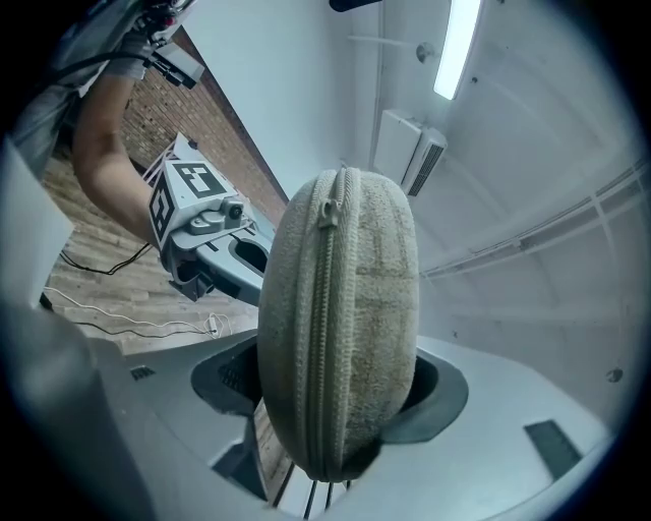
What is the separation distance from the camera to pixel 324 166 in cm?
304.2

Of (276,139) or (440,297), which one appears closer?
(276,139)

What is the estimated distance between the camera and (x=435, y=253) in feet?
9.857

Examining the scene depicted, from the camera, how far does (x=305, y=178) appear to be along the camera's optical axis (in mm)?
3148

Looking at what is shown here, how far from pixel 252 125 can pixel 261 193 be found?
54.09 inches

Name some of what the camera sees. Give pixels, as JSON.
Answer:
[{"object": "pouch", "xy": [346, 314]}]

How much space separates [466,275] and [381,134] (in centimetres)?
304.9

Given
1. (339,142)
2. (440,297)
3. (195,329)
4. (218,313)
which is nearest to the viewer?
(195,329)

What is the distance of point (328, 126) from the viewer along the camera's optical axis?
2175 millimetres

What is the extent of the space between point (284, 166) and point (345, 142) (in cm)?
128.7

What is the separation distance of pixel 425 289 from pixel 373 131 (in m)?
4.095

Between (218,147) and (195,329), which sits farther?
(218,147)

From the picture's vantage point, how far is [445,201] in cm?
206.1

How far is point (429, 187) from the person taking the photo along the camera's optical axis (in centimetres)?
215.9

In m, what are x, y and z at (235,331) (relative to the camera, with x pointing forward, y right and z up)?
(1.728, -1.160, -0.996)

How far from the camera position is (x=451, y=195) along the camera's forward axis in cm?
188.4

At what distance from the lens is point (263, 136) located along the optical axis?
6.465 feet

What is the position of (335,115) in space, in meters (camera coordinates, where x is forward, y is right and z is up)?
(2.004, 0.180, 2.294)
